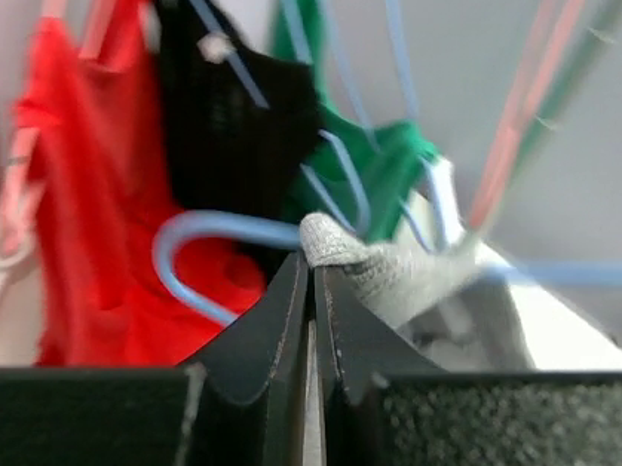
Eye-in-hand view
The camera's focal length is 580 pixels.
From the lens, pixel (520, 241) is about 813 mm away.
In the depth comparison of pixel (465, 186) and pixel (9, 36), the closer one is pixel (9, 36).
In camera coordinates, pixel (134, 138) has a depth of 510 mm.
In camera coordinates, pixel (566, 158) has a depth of 708 mm.
